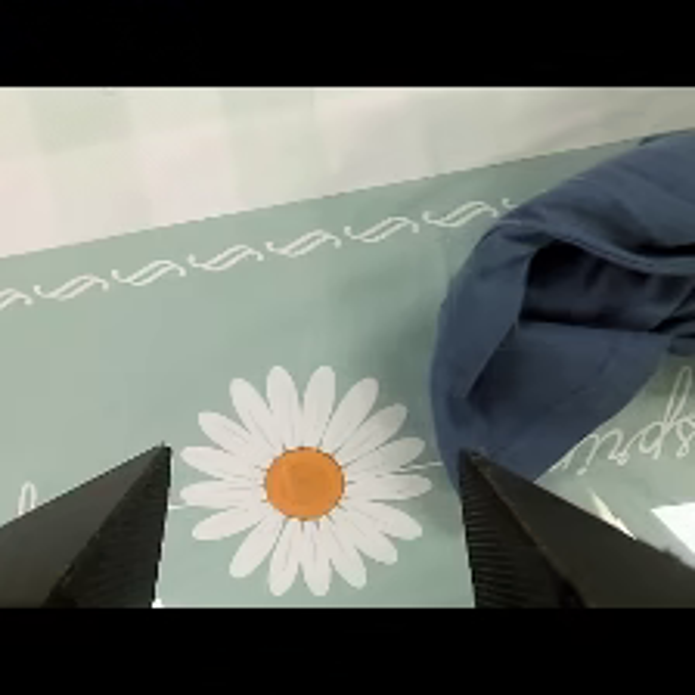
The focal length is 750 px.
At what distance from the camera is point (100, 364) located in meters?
0.339

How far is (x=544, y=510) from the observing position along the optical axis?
3.77 inches

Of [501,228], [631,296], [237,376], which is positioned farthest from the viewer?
[237,376]

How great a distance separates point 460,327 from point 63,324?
0.175 meters

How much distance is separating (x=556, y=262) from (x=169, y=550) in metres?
0.225

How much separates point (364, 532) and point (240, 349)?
0.359 ft

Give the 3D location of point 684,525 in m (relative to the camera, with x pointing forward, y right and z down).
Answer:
(0.368, 0.178, 0.082)

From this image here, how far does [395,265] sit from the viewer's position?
1.084ft

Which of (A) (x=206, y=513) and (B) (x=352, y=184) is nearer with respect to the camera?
(B) (x=352, y=184)

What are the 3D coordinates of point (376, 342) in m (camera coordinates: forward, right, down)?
(0.340, 0.024, -0.008)

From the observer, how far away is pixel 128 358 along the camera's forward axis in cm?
33.8

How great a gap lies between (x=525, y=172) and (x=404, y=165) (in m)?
0.052

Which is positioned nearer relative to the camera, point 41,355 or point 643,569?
point 643,569

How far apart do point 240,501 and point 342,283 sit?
0.116 metres

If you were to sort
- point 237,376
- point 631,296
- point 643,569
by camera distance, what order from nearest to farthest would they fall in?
point 643,569, point 631,296, point 237,376

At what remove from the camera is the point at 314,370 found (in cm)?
34.2

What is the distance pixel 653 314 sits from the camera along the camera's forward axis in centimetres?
30.9

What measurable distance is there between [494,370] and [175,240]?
0.151 m

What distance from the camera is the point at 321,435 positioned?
35.1cm

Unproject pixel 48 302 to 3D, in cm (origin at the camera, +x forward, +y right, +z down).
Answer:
(33.1, -12.2, -2.5)

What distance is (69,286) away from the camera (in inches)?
12.97

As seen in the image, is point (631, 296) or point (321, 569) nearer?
point (631, 296)

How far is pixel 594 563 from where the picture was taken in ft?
0.267
